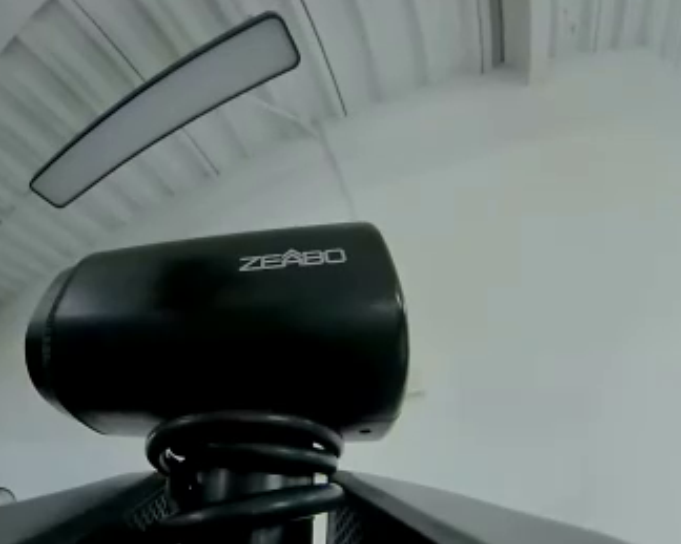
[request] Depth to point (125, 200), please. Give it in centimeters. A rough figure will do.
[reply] Maybe 154 centimeters.
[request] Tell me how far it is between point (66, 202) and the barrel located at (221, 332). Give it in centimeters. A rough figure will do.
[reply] approx 152 centimeters
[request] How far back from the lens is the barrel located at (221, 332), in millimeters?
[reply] Roughly 86 millimeters from the viewpoint.
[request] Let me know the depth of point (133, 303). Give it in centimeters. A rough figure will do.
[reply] Around 8 centimeters.
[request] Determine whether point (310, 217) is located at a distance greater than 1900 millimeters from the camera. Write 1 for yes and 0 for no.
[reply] 0
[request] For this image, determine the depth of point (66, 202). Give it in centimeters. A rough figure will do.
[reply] 105 centimeters or so.
